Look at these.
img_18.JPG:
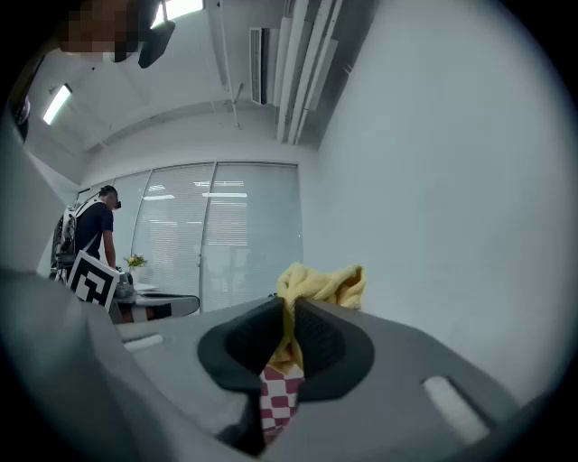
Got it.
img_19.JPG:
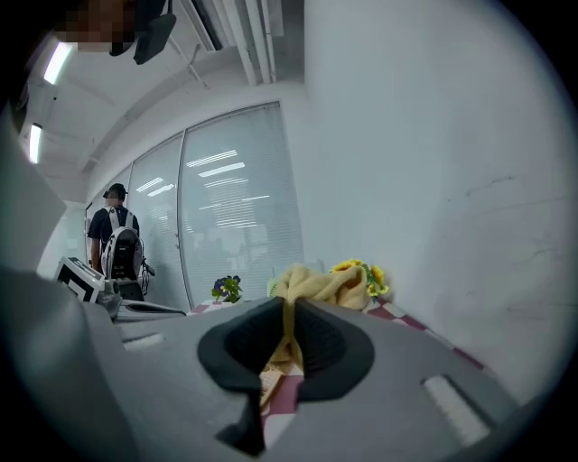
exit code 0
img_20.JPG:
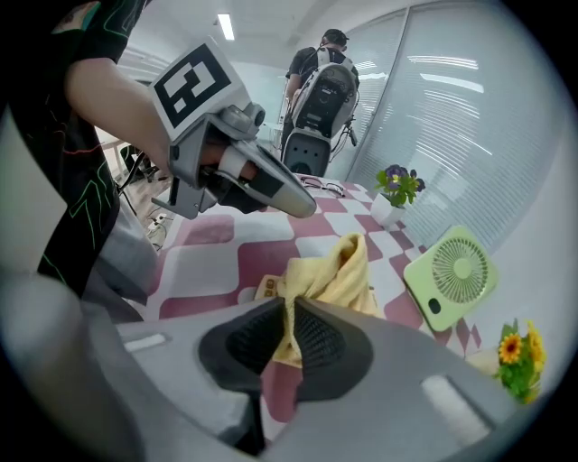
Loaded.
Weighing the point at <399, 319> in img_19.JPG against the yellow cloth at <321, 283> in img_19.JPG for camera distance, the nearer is the yellow cloth at <321, 283> in img_19.JPG.
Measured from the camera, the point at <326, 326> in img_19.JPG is 2.5 in away.
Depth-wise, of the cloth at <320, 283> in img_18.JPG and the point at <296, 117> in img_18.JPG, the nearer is the cloth at <320, 283> in img_18.JPG.
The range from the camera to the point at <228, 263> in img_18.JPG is 51.6 in.
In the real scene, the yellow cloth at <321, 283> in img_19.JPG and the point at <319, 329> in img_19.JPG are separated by 1.9 in, point to point.
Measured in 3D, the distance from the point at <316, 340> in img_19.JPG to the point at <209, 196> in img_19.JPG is 49.0 in.
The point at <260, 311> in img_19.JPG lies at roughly 3.1 in from the camera.
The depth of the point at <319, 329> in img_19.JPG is 2.8 in.
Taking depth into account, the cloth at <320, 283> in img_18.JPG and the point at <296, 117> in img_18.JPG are 75.0 in apart.
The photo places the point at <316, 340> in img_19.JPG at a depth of 2.8 in.
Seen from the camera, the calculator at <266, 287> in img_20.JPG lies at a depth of 5.1 in.
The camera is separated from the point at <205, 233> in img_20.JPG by 6.9 in.
